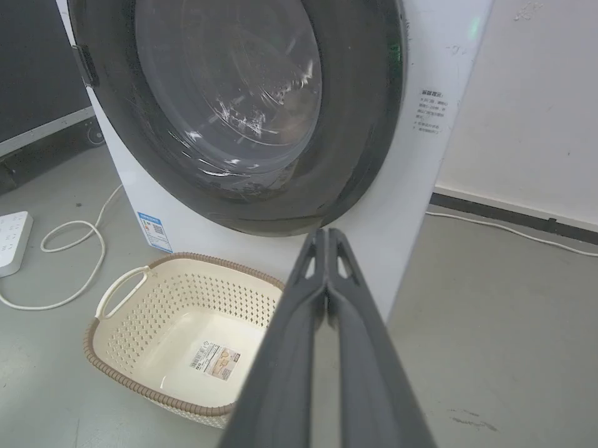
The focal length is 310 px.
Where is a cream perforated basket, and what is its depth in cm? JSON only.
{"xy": [171, 343], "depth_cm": 60.4}
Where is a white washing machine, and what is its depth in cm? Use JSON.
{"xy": [277, 100], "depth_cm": 42.9}
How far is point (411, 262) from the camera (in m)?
0.814
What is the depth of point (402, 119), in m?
0.357
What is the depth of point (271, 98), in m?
0.433
